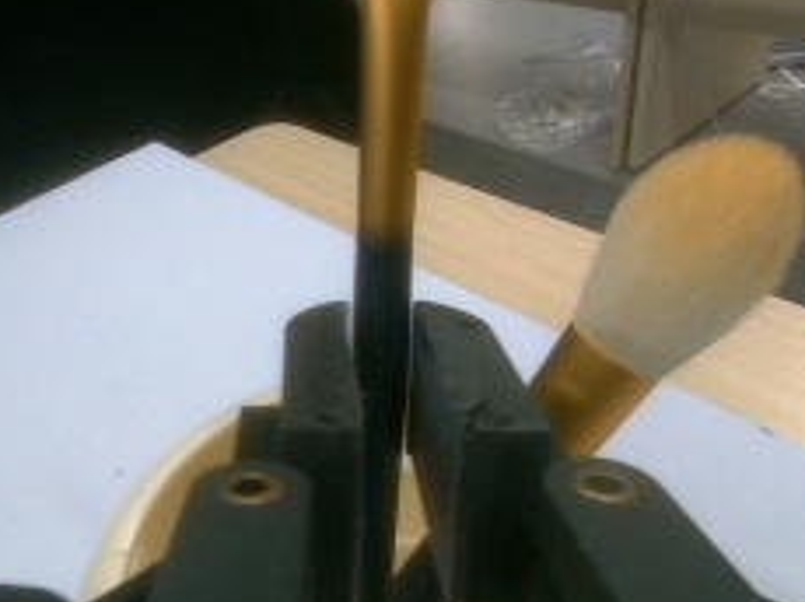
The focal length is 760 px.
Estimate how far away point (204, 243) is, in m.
0.396
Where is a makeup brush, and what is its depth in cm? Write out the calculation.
Position in the image: (701, 239)
Opposite edges: (609, 229), (713, 342)
Span in pixels = √((713 - 609)² + (342 - 229)²) = 154 px
True span ≈ 2.2 cm
Depth = focal length · true span / span in pixels = 760 · 2.2 / 154 = 10.9 cm
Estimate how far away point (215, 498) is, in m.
0.068
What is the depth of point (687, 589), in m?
0.056
